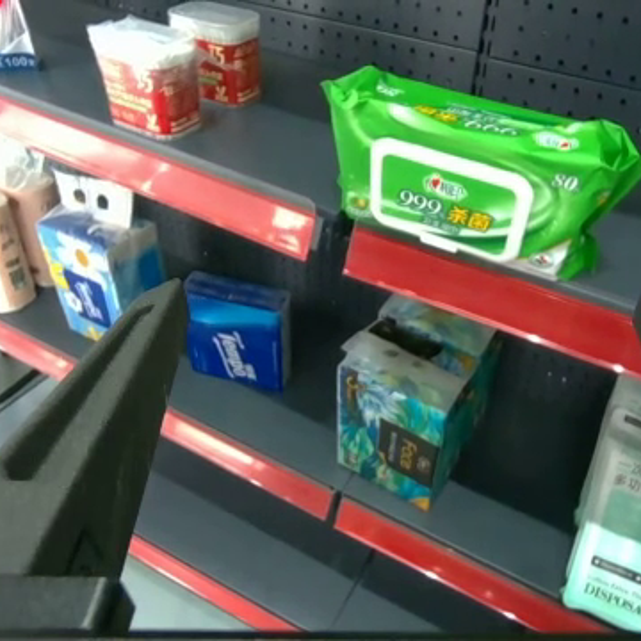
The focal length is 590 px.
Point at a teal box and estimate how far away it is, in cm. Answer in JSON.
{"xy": [105, 259], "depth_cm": 79.9}
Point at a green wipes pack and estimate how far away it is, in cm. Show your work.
Location: (492, 177)
Opposite edges: (338, 143), (612, 207)
Size in the image = √((612 - 338)² + (207 - 143)²) = 281 px
Actual size ≈ 19.0 cm
Distance = focal length · actual size / size in the image = 590 · 19.0 / 281 = 39.9 cm
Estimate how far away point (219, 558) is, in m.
1.06
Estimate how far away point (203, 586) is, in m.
1.05
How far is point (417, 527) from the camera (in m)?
0.70
